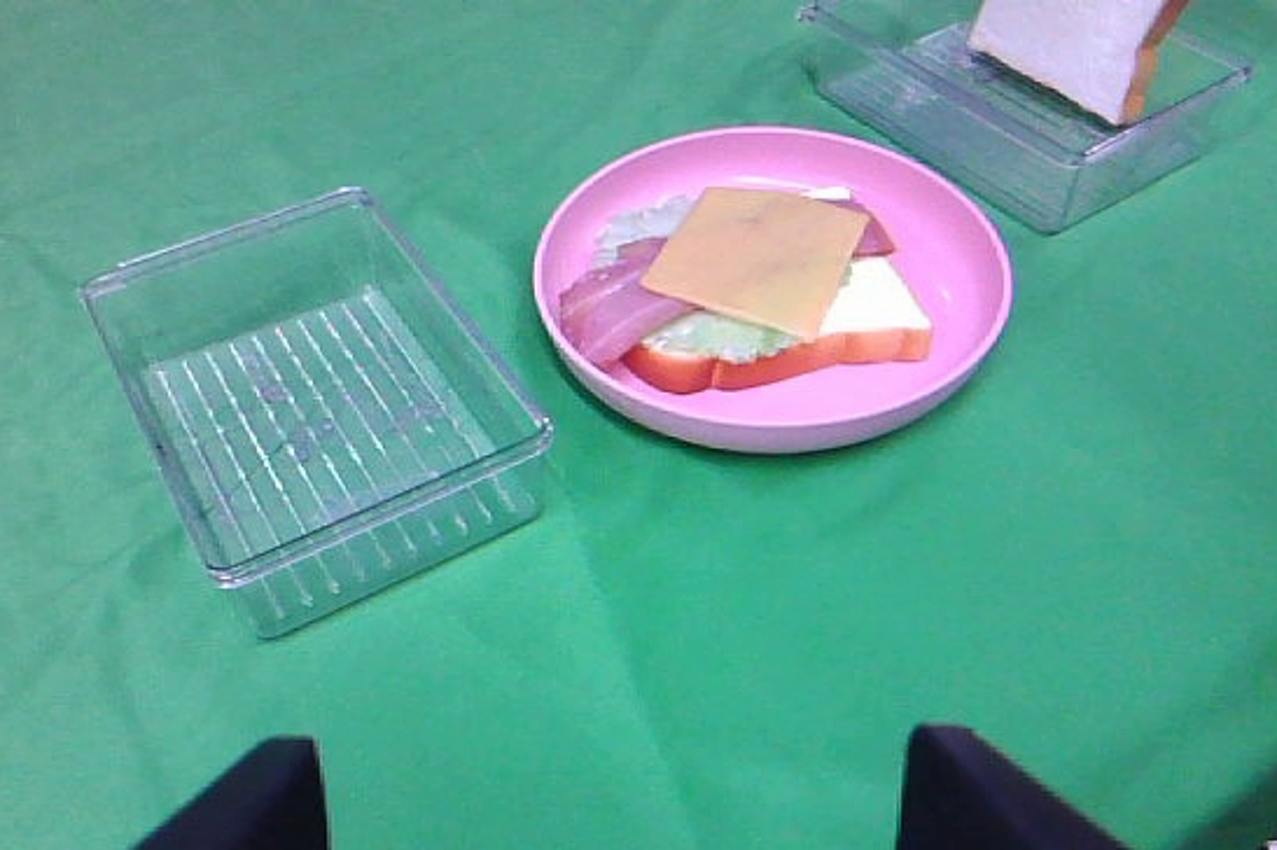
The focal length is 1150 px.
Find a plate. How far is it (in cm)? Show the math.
Location: (951, 258)
Edge pixels: (535, 289), (1012, 289)
Size in pixels = 1012 - 535 = 477 px
Actual size ≈ 20.7 cm
Depth = focal length * actual size / size in pixels = 1150 * 20.7 / 477 = 49.9 cm
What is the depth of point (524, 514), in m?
0.457
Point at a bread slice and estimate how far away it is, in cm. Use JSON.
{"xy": [1091, 47], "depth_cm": 61.5}
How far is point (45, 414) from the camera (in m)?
0.511
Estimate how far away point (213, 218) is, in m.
0.603
